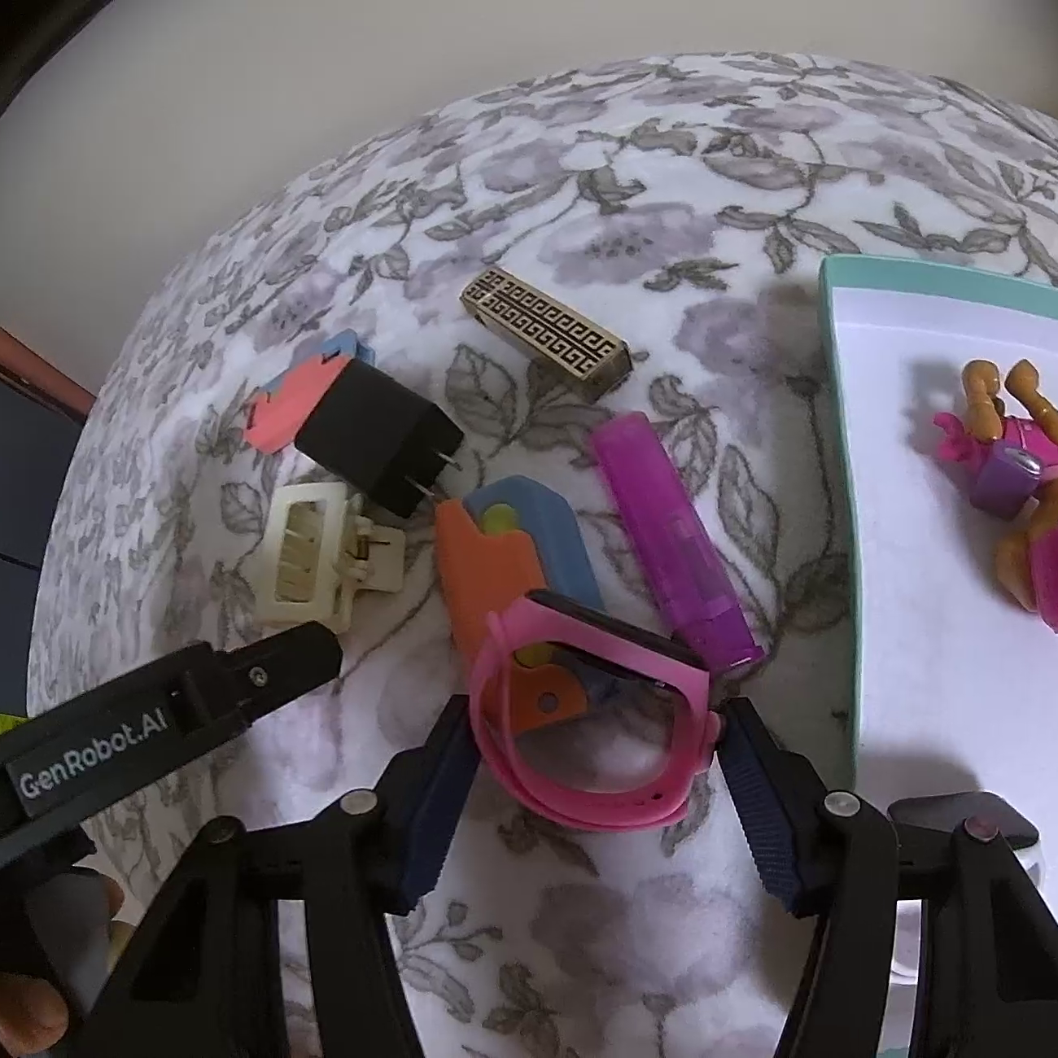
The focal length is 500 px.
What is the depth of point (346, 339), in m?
0.188
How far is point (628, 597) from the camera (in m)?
0.144
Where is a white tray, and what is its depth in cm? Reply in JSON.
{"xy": [952, 692], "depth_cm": 10.8}
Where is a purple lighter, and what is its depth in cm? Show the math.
Location: (675, 538)
Edge pixels: (639, 563), (706, 532)
Apparent span = sqrt((706 - 639)^2 + (563 - 532)^2) = 74 px
True span: about 2.0 cm
Depth = focal length * true span / apparent span = 500 * 2.0 / 74 = 13.5 cm
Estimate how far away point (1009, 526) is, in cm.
11.1
